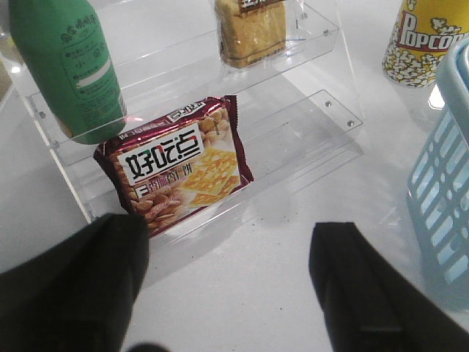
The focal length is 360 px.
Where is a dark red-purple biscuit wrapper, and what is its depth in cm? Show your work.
Position in the image: (176, 166)
Endpoints: (118, 194), (238, 134)
Size in pixels = sqrt((238 - 118)^2 + (194 - 134)^2) = 134 px
Real size ≈ 13.6 cm
Depth = focal length * real size / size in pixels = 360 * 13.6 / 134 = 36.5 cm
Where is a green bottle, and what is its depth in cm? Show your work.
Position in the image: (65, 65)
Endpoints: (33, 78), (108, 53)
Size in pixels = sqrt((108 - 33)^2 + (78 - 53)^2) = 79 px
Real size ≈ 6.4 cm
Depth = focal length * real size / size in pixels = 360 * 6.4 / 79 = 29.2 cm
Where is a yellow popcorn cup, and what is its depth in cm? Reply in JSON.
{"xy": [425, 44], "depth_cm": 49.9}
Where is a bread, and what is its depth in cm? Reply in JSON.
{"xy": [250, 30], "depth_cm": 38.8}
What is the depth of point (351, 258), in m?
0.092
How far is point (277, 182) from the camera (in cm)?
45.3
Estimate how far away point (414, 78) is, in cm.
54.9
